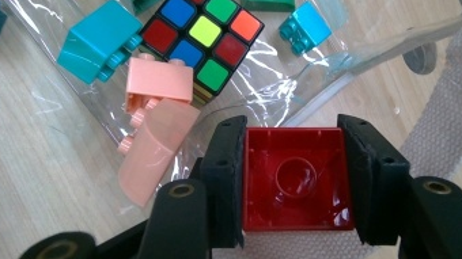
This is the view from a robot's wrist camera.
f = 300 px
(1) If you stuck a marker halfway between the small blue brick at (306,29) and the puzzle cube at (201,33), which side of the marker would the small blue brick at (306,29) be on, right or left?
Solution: right
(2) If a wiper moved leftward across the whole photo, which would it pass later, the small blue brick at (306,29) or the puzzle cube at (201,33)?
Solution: the puzzle cube
